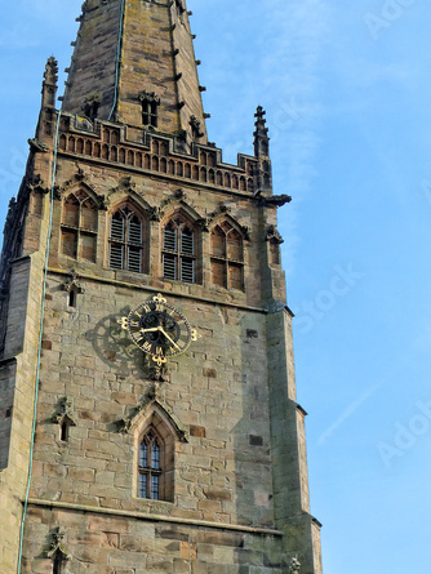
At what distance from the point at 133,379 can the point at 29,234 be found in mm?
4491

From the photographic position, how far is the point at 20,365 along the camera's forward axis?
71.3 feet

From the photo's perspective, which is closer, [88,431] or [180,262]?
[88,431]

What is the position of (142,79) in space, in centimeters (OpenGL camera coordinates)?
(-219, 616, -3024)

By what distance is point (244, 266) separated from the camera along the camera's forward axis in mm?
26300

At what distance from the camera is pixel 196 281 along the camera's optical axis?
25472 mm

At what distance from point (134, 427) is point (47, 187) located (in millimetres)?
6758

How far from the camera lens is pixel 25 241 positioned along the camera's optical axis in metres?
24.1

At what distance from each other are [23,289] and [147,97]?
355 inches

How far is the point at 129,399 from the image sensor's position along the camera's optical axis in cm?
2262

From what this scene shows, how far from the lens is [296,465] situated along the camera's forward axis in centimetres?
2260

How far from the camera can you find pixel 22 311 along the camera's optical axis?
22548mm

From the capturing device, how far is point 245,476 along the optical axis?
74.0ft

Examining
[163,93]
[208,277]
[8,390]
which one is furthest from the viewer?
[163,93]

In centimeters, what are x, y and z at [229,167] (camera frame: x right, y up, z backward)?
(36, 330, -2794)

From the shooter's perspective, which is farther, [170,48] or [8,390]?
[170,48]

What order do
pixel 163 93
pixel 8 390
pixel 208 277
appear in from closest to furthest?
pixel 8 390 < pixel 208 277 < pixel 163 93

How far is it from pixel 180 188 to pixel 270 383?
6.04m

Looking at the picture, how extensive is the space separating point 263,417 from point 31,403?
223 inches

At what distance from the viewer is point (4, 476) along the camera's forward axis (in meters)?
19.8

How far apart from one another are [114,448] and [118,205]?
6.99m

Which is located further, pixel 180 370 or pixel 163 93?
pixel 163 93

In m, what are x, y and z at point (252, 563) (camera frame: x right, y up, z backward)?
(0.81, -6.03, -21.25)
